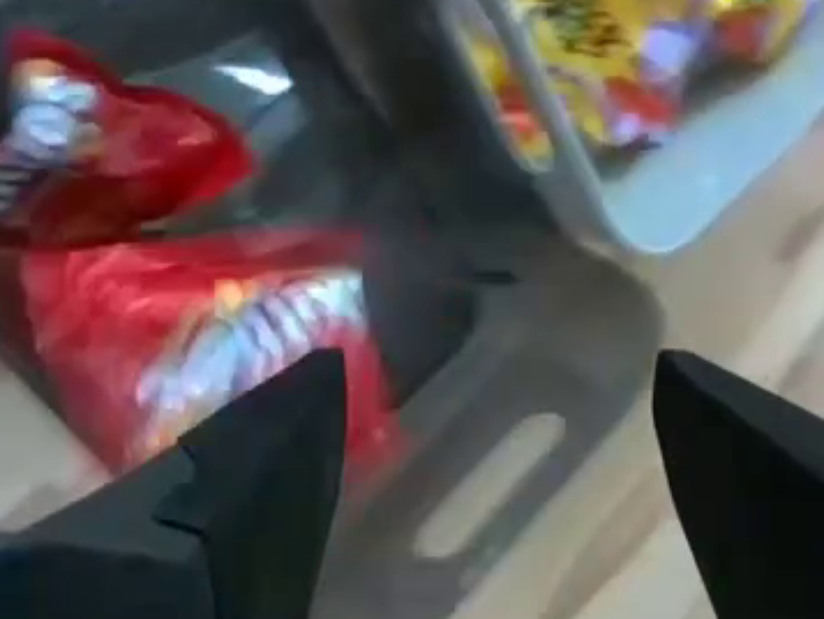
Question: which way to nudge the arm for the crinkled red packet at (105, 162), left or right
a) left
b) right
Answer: a)

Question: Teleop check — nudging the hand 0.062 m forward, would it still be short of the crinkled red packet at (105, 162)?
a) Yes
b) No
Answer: a)

